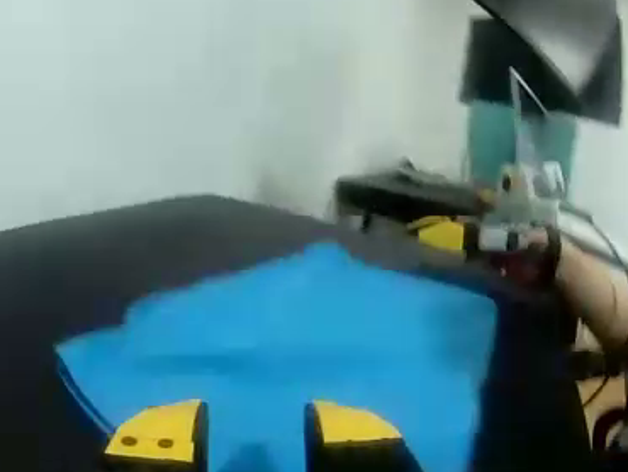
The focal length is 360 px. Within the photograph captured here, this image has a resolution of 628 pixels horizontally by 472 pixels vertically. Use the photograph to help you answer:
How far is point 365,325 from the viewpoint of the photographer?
27.9cm

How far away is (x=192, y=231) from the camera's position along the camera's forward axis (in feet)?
1.631

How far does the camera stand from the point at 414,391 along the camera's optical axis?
8.50 inches

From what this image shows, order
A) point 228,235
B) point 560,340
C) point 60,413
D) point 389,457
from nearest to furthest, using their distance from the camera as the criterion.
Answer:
point 389,457 < point 60,413 < point 560,340 < point 228,235

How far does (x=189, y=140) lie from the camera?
2.231 ft

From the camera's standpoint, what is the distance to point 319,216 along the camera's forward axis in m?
1.288

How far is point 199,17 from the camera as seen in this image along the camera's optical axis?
58.8 centimetres

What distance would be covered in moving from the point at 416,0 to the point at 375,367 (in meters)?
1.913

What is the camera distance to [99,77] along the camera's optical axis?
457 millimetres

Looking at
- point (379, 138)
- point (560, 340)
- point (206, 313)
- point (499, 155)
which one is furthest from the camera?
point (379, 138)

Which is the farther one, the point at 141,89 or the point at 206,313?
the point at 141,89

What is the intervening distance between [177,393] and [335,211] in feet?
4.030

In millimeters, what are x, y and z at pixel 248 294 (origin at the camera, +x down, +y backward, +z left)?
(48, -287, 53)

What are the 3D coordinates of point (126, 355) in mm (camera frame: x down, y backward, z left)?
(78, -200, 119)

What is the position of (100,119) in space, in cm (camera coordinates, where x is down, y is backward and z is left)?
(-19.4, -48.8, 33.9)

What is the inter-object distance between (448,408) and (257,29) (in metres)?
0.826

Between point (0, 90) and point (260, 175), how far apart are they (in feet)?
2.185

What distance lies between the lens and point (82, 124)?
460 millimetres

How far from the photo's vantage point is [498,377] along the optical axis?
9.95 inches

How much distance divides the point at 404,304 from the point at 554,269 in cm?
20.2

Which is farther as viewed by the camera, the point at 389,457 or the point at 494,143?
the point at 494,143

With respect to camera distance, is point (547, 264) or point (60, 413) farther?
point (547, 264)

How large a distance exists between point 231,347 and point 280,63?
810mm
